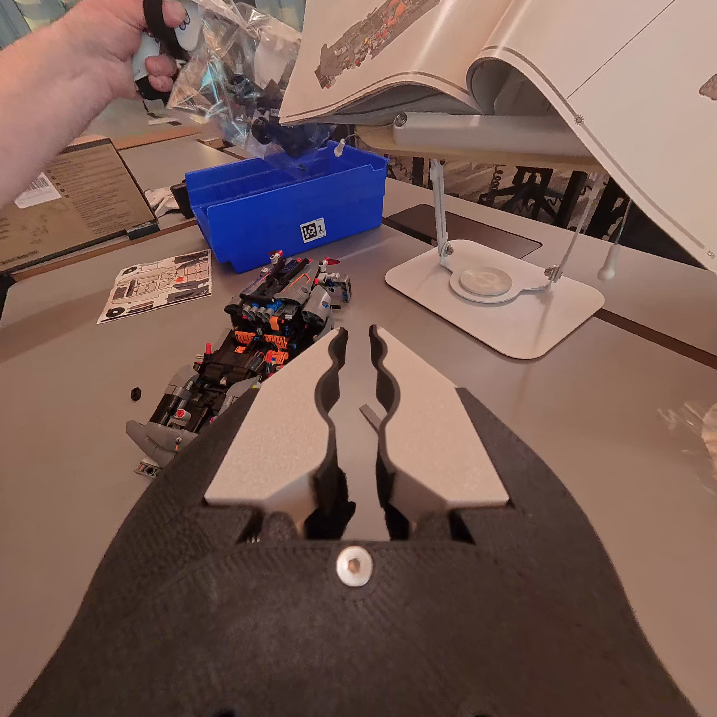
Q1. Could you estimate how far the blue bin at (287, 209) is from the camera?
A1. 434 mm

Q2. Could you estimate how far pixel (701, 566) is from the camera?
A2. 176 mm

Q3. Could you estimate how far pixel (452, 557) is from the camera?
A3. 51 mm

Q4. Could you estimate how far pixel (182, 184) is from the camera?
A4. 600 mm

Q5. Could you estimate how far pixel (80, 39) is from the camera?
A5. 336 mm

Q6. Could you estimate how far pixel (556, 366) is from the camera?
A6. 288 mm

